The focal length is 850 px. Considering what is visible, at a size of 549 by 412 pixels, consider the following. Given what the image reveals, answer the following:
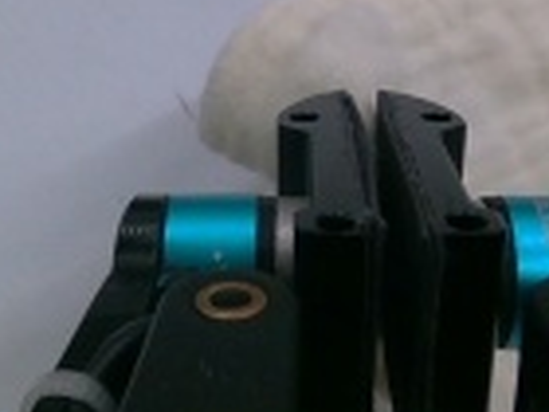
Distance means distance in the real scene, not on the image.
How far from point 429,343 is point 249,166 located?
0.074 meters

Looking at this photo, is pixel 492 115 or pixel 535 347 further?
pixel 492 115

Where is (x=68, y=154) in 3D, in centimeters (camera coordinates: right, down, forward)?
(-3.9, -1.0, 16.2)

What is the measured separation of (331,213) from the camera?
8.3 centimetres

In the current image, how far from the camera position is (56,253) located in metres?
0.154

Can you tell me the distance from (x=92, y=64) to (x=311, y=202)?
9.8 cm

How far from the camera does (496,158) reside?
0.153 m

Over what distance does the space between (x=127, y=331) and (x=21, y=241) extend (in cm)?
8.3

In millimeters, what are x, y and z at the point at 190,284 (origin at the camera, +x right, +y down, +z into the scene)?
(-7, 7, 74)

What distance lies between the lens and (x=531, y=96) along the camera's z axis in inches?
6.24

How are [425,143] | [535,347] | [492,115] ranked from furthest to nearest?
[492,115]
[425,143]
[535,347]

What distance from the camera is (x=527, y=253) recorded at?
82mm

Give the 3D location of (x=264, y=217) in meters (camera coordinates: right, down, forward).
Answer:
(-0.001, 0.001, 0.088)

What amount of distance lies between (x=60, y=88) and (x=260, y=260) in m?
0.096

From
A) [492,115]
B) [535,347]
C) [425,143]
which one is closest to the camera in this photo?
[535,347]

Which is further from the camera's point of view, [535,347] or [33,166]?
[33,166]

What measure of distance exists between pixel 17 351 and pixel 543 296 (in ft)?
0.330

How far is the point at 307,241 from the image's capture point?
0.081 metres

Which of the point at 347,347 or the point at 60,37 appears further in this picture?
the point at 60,37

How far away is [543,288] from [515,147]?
0.085 m

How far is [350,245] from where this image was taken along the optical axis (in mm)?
81

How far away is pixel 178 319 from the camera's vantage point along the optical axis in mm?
70

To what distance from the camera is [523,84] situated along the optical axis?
0.520 ft
